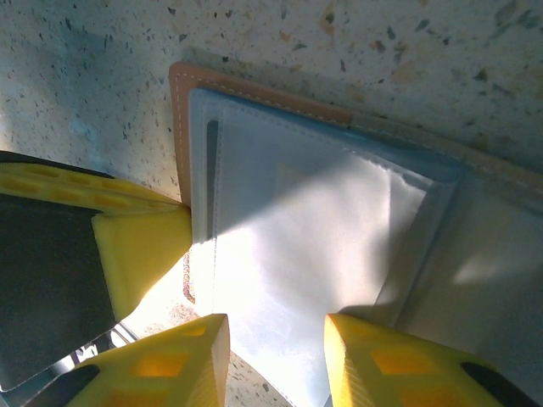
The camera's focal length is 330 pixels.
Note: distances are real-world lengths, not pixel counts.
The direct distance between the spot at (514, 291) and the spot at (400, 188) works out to 3.1cm.
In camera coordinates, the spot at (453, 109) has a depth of 6.5cm.
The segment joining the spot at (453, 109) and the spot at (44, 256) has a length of 10.2cm.
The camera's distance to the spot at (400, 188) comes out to 6.4cm.
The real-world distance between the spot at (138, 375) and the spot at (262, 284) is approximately 4.4cm.
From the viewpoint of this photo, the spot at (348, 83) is 7.5cm away.
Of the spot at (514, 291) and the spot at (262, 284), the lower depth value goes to the spot at (514, 291).
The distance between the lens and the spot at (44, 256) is 8.6cm.
